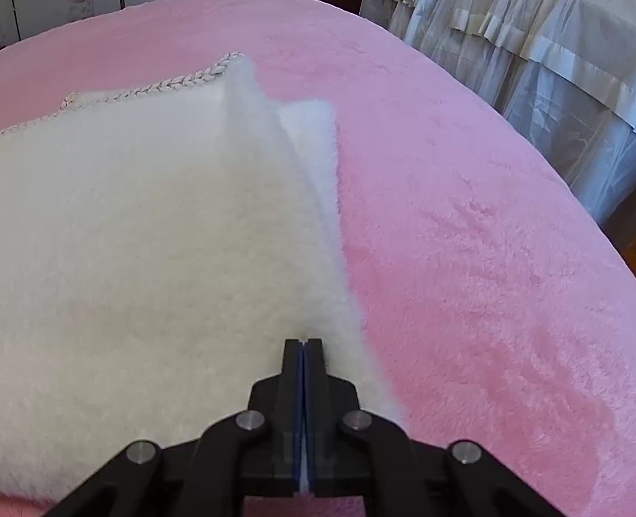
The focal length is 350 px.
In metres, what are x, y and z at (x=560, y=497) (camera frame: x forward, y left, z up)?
(0.101, -0.109, -0.105)

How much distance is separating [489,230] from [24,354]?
0.255 meters

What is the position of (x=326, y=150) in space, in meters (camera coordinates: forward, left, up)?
(0.211, -0.006, 0.066)

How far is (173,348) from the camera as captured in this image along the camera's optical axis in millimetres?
126

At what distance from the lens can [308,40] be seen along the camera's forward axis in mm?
408

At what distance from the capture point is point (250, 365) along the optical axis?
0.412 feet

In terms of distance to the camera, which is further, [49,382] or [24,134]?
[24,134]

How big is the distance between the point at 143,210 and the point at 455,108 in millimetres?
285

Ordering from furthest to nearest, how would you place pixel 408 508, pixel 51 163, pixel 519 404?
1. pixel 51 163
2. pixel 519 404
3. pixel 408 508

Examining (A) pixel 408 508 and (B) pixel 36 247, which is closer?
(A) pixel 408 508

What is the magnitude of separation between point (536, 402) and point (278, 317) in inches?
4.90

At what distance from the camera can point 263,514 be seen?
0.326ft

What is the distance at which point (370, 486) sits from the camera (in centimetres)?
6.3

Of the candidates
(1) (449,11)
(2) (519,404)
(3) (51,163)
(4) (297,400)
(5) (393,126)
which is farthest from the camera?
(1) (449,11)

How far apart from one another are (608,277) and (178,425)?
0.874 feet

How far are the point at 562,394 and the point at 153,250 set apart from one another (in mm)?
209

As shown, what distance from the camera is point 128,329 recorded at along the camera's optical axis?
5.04 inches

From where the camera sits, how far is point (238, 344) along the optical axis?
0.130 m

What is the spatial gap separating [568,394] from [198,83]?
1.055 ft

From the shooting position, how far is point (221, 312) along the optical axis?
137mm

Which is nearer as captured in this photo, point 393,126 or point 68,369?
point 68,369

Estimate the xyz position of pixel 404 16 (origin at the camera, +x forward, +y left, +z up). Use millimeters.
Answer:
(1055, -330, 895)

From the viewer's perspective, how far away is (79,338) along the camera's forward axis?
0.122 meters
